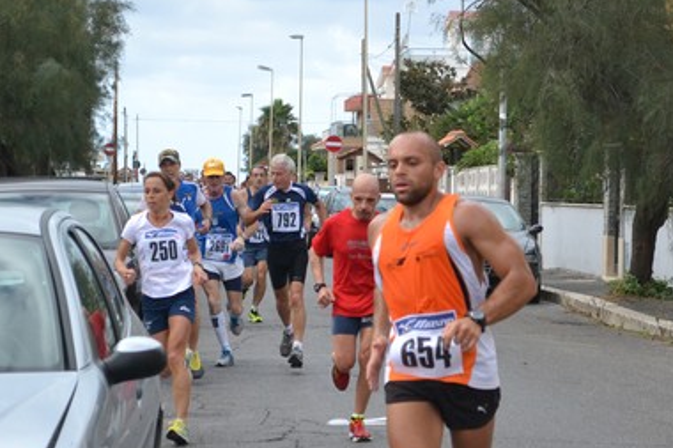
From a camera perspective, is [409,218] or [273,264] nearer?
[409,218]

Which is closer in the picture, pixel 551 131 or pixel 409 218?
pixel 409 218

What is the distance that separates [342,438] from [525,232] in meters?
14.9

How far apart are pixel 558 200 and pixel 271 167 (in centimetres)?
1804

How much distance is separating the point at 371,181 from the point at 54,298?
522cm

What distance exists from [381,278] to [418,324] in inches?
13.6

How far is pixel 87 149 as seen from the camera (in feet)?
131

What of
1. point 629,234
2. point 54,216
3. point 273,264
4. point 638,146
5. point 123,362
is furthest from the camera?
point 629,234

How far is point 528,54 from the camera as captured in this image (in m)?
22.3

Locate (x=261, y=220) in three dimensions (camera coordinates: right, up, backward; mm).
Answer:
(-763, 36, -15648)

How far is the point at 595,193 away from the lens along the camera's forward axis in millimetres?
29508

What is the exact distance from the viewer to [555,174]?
77.5 ft

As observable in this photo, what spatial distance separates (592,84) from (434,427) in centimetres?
1693

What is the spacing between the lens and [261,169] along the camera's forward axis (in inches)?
860

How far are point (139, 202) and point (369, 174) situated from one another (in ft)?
40.9

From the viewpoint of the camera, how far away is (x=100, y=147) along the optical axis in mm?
44485

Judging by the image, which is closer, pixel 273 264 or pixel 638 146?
pixel 273 264

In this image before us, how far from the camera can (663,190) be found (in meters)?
22.1

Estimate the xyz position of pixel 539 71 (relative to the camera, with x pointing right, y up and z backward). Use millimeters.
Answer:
(2924, 2196, -22179)

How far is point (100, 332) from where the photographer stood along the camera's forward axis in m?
5.90

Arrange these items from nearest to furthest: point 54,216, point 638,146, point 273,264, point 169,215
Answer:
point 54,216
point 169,215
point 273,264
point 638,146

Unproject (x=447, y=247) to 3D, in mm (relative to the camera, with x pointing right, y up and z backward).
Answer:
(436, -91, -6078)

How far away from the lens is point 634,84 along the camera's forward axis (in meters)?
21.9
